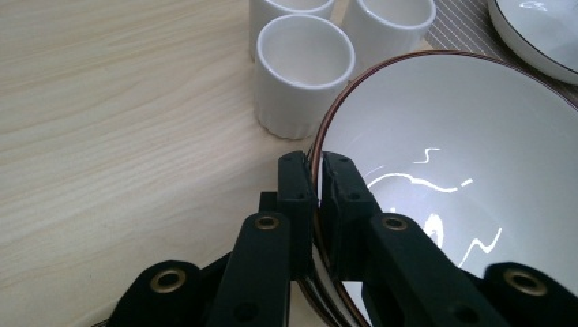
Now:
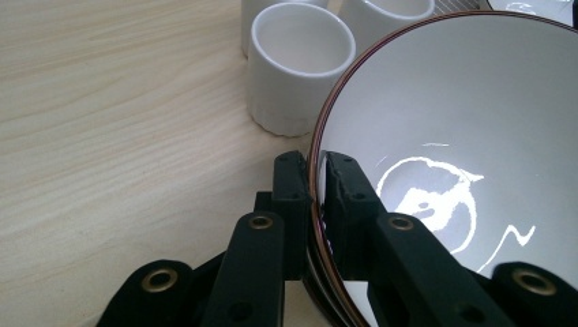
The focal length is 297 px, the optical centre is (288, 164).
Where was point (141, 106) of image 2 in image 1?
[156, 110]
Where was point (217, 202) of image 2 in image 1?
[225, 200]
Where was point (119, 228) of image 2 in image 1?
[138, 222]
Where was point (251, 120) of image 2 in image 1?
[258, 123]
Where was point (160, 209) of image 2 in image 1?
[174, 205]
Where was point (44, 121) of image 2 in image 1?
[70, 124]
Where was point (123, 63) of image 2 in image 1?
[140, 68]
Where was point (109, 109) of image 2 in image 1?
[128, 112]
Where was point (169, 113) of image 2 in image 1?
[182, 116]
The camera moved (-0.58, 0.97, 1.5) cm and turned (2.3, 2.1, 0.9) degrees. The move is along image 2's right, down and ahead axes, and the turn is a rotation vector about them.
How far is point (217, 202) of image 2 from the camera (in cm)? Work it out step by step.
Same point in image 1: (225, 200)
Lens distortion: small
Without the rotation = (225, 200) rotated by (-2.3, -2.1, -0.9) degrees = (214, 214)
Parallax in y = 214 - 202 = 12 px
Pixels from centre = 214 - 164 = 50 px
Depth = (focal length * move down - pixels from centre * move ahead) / parallax = (297 * 0.97 - 50 * 1.5) / 12 = (288.09 - 75) / 12 = 213.09 / 12 = 17.8 cm
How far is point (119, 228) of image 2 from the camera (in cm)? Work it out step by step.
Same point in image 1: (138, 222)
Lens distortion: small
Without the rotation = (138, 222) rotated by (-2.3, -2.1, -0.9) degrees = (124, 238)
Parallax in y = 238 - 228 = 10 px
Pixels from centre = 238 - 164 = 74 px
Depth = (focal length * move down - pixels from centre * move ahead) / parallax = (297 * 0.97 - 74 * 1.5) / 10 = (288.09 - 111) / 10 = 177.09 / 10 = 17.7 cm
